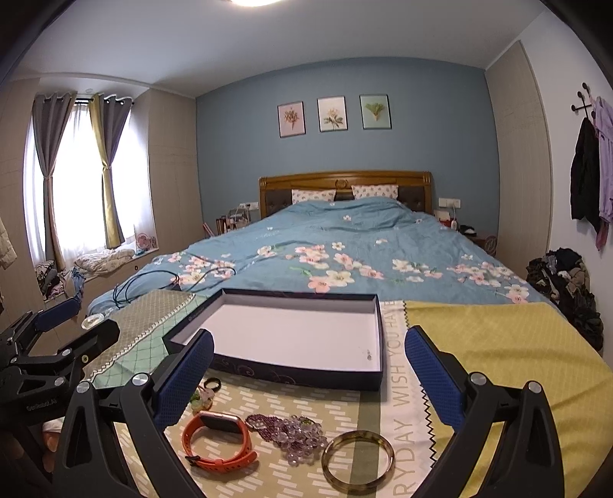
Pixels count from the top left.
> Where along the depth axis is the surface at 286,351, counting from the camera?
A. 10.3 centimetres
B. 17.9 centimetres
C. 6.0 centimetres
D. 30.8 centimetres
D. 30.8 centimetres
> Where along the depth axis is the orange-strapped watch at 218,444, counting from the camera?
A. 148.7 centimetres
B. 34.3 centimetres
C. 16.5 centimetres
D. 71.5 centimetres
C. 16.5 centimetres
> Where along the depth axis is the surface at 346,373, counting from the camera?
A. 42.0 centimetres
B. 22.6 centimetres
B. 22.6 centimetres
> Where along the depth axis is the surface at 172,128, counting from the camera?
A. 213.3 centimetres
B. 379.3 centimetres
A. 213.3 centimetres
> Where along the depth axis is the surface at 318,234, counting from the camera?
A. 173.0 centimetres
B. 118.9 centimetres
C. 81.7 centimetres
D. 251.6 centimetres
B. 118.9 centimetres
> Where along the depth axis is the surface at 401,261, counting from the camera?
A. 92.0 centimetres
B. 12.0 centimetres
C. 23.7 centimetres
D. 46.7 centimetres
A. 92.0 centimetres
